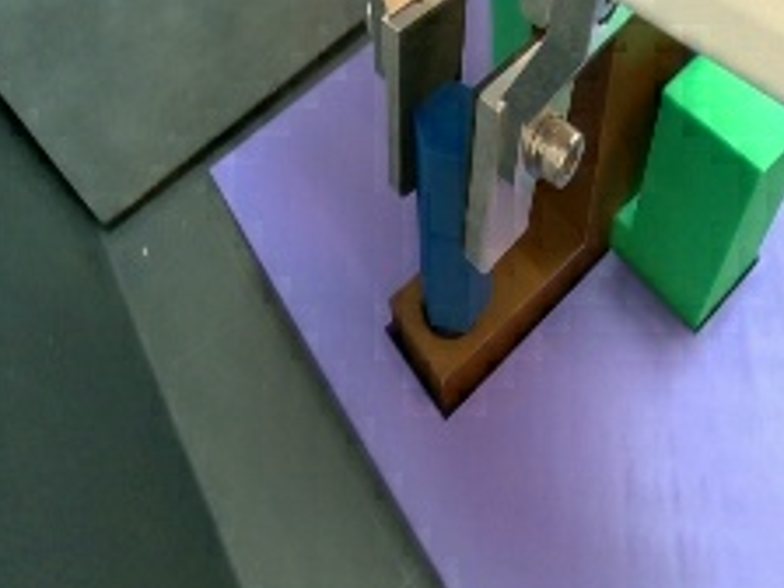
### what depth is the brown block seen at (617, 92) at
13.8 centimeters

